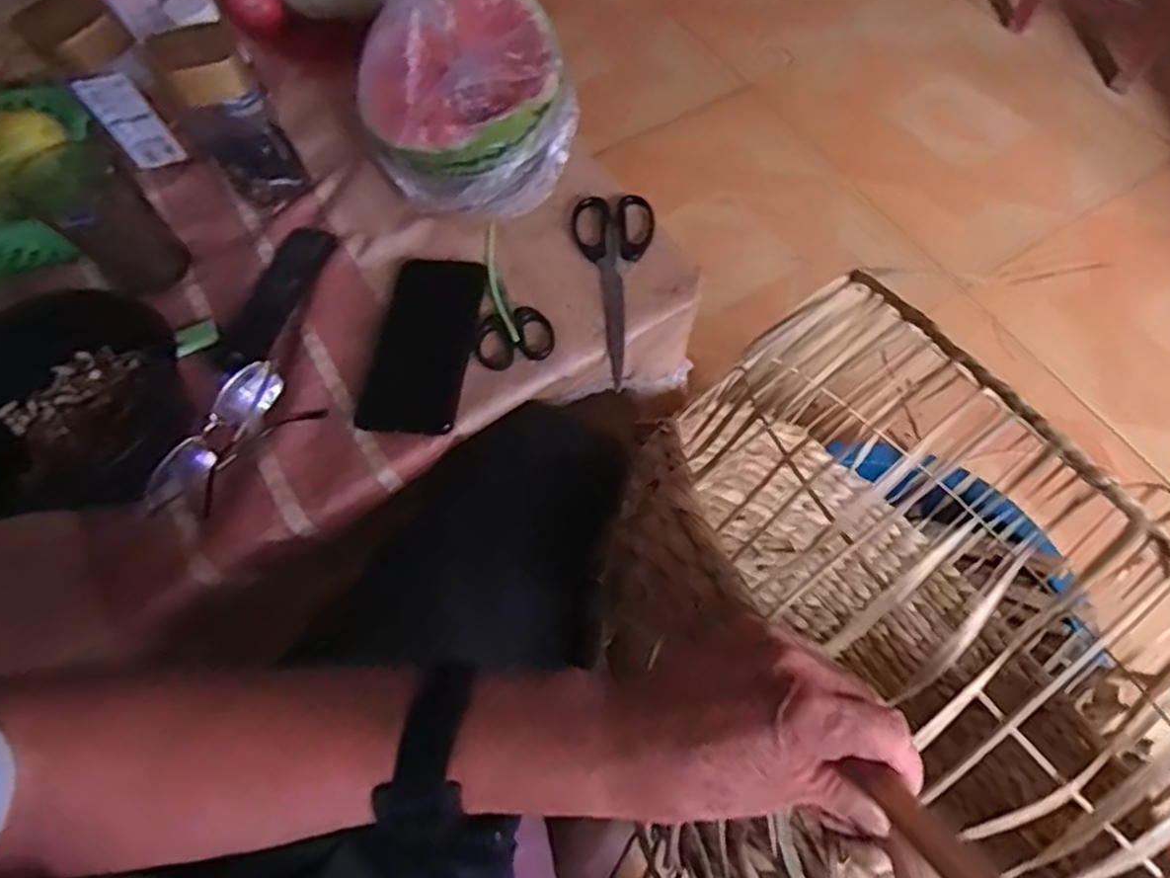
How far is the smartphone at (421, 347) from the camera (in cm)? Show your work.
Opposite edges: (444, 260), (400, 434)
Physical span across the line of sight ≈ 15.0 cm
Span in the image = √((444 - 400)² + (434 - 260)²) = 179 px
Focal length ≈ 700 px
Depth = focal length × physical span / span in the image = 700 × 15.0 / 179 = 58.7 cm
